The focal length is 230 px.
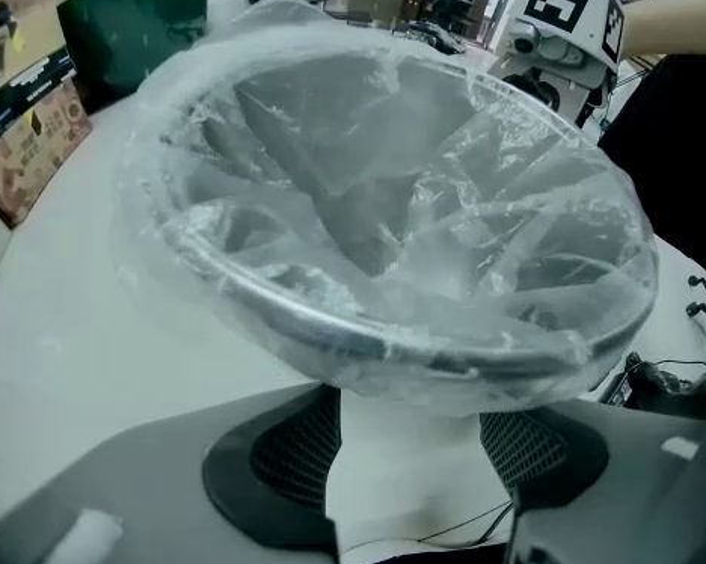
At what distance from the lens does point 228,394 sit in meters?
0.294

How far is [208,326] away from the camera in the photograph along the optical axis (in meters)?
0.331

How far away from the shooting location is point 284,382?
302 millimetres

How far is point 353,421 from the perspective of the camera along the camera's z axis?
281 mm

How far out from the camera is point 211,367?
1.012ft

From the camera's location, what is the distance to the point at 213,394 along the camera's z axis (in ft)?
0.958

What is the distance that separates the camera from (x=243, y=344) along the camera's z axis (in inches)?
12.69

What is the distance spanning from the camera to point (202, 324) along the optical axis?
13.07 inches
